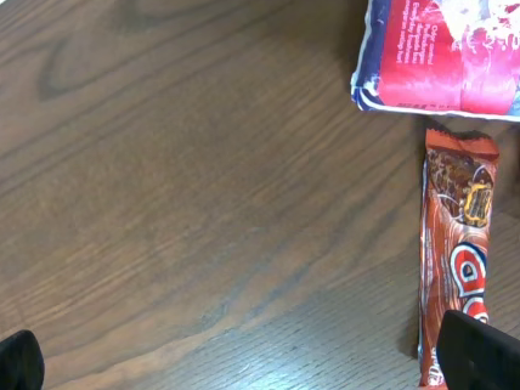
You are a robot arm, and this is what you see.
The displacement from the fingertips to the pink-purple pack in the end-effector frame is 13.9 centimeters right, 6.0 centimeters up and 16.6 centimeters forward.
In the left-right direction, the red wrapper at (462, 158) is displaced from the claw by 15.8 centimeters right.
Ignoring sideways offset, the red wrapper at (462, 158) is ahead of the fingertips along the tool axis by 18.6 centimeters.
